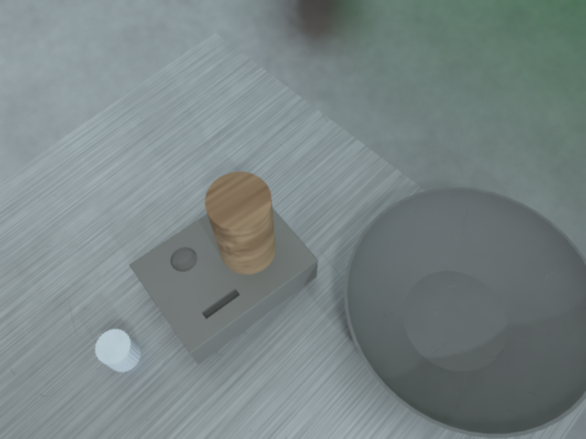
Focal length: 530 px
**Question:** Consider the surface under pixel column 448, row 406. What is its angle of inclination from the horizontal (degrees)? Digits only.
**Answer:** 43

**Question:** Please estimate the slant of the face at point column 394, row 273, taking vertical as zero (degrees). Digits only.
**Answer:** 54

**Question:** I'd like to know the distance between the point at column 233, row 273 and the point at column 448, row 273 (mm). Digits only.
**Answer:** 123

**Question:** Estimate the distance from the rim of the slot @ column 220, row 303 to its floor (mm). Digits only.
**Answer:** 6

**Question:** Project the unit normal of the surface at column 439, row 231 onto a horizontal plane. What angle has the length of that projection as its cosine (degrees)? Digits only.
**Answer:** 50

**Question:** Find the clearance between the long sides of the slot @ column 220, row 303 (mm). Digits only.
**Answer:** 4

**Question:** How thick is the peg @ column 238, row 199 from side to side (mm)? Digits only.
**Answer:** 30

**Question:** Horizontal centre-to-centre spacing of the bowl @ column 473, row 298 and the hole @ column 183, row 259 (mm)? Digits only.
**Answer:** 150

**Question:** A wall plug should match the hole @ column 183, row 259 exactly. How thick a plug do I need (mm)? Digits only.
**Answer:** 14

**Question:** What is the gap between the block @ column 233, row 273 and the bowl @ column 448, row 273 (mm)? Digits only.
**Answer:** 19

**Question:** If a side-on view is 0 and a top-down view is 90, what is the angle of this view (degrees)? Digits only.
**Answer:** 63

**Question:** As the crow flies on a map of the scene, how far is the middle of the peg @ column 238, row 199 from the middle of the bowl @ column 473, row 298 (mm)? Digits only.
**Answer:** 118

